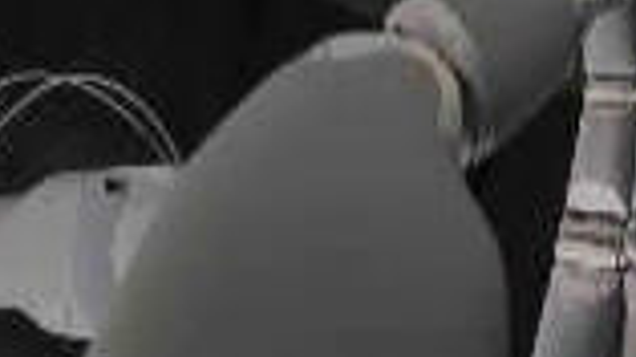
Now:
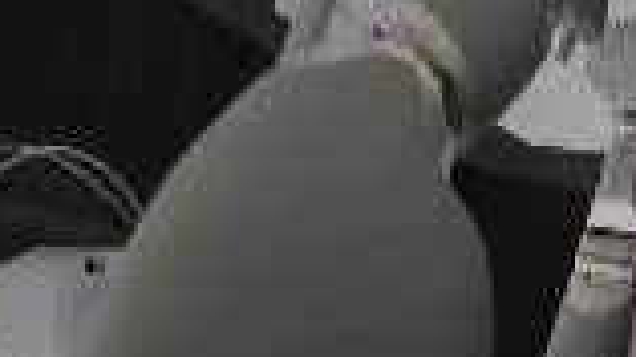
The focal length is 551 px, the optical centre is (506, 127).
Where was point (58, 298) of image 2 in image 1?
[79, 225]
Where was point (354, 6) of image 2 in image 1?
out of view
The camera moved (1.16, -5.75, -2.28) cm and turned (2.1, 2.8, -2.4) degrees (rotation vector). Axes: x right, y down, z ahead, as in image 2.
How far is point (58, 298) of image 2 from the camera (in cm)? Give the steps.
Match in image 1: (79, 225)
Lens distortion: too large to triangulate
Estimated depth: about 34.9 cm
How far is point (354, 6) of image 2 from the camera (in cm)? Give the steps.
Match in image 1: out of view, so can't triangulate
Estimated depth: about 25.3 cm
